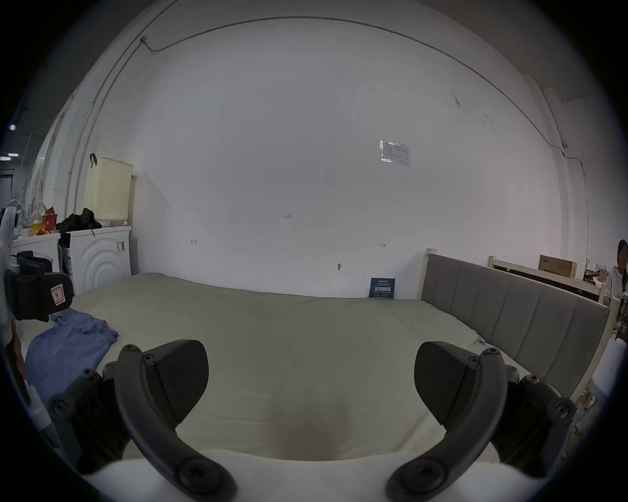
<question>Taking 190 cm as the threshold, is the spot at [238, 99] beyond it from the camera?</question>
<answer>No</answer>
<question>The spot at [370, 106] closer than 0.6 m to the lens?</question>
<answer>No</answer>
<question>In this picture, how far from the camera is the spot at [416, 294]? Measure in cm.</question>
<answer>116.3 cm.</answer>
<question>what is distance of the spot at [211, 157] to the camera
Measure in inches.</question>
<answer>About 40.0 in.</answer>
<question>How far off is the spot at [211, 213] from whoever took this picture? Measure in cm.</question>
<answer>Its depth is about 106.4 cm.</answer>
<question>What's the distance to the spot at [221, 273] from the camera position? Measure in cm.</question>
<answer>Roughly 110.9 cm.</answer>
